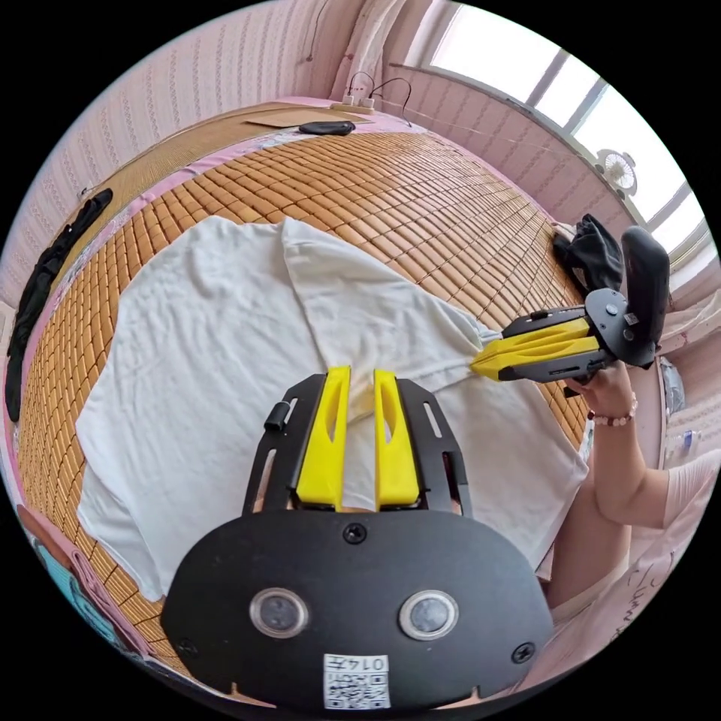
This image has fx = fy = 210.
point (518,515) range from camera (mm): 159
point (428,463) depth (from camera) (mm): 70
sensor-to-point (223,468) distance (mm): 136
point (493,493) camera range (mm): 161
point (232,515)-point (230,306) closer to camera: point (232,515)
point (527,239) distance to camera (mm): 340
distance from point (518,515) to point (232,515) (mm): 279
